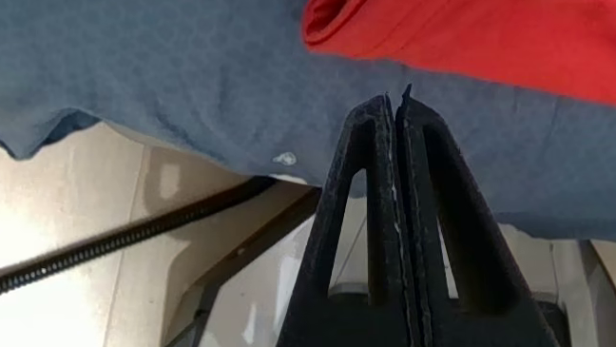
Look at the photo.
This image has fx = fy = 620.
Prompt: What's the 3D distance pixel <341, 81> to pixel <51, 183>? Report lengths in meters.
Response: approximately 0.612 meters

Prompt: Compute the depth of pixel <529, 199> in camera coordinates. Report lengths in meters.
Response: approximately 0.307 meters

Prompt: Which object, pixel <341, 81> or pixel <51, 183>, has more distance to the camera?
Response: pixel <51, 183>

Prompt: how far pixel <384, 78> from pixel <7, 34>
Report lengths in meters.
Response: approximately 0.144 meters

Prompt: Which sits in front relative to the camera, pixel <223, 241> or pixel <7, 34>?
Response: pixel <7, 34>

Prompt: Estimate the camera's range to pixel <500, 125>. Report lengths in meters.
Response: approximately 0.261 meters

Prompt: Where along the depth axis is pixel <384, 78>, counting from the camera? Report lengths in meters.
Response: approximately 0.242 meters

